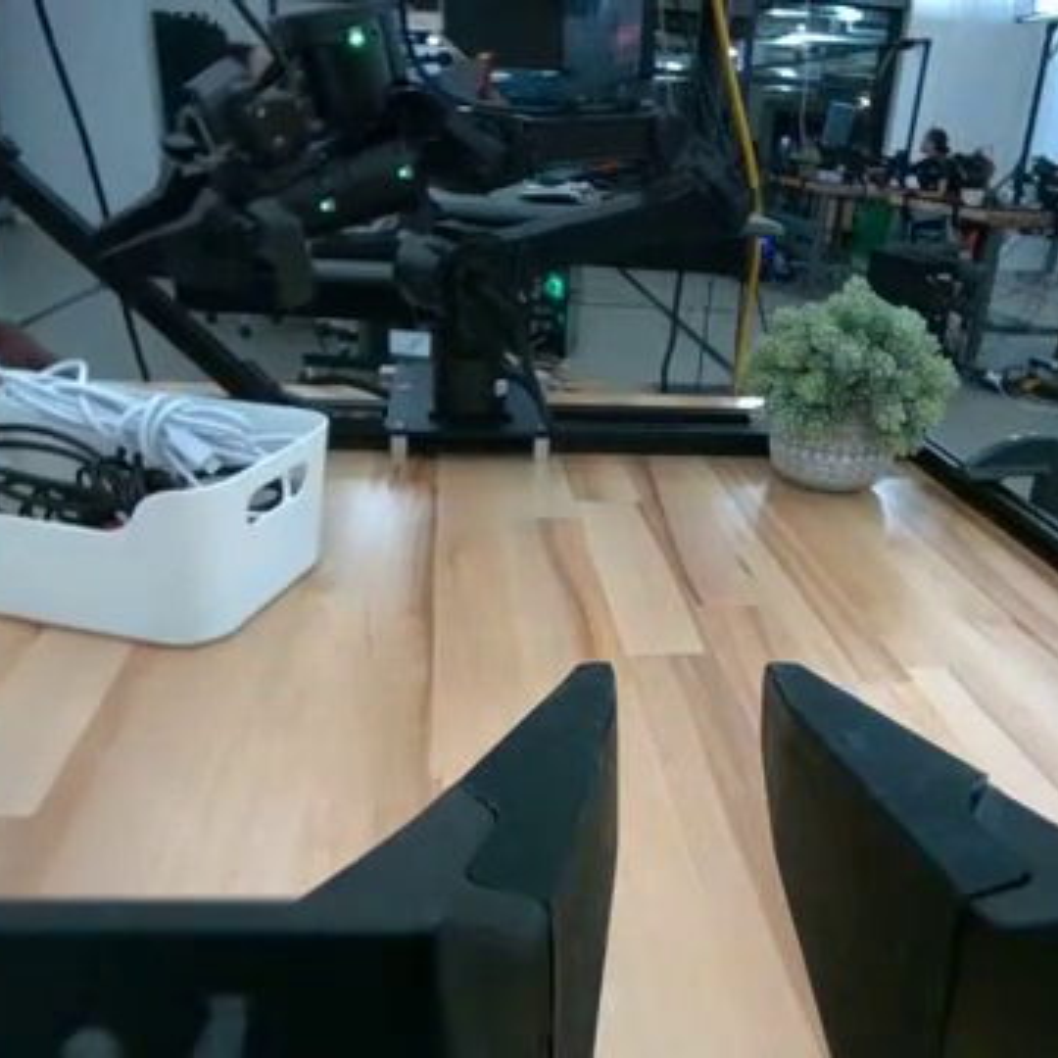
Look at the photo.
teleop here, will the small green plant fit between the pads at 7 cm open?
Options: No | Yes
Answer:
No
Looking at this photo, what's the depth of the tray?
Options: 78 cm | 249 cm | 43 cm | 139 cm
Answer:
43 cm
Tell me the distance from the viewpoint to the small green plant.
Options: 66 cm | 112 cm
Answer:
66 cm
